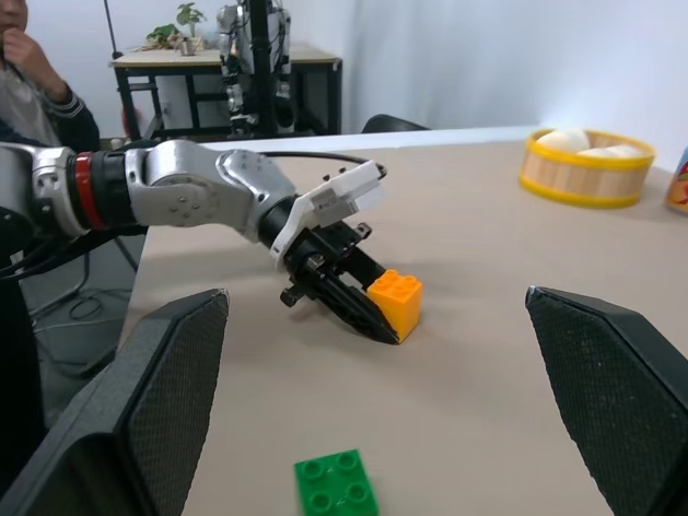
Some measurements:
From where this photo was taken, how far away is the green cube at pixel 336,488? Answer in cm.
18.6 centimeters
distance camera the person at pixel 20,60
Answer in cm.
102.3 centimeters
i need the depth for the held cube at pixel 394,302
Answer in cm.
30.3 centimeters
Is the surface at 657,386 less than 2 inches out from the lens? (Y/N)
N
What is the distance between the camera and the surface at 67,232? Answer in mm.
310 millimeters
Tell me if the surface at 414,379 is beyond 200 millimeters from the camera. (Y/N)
Y
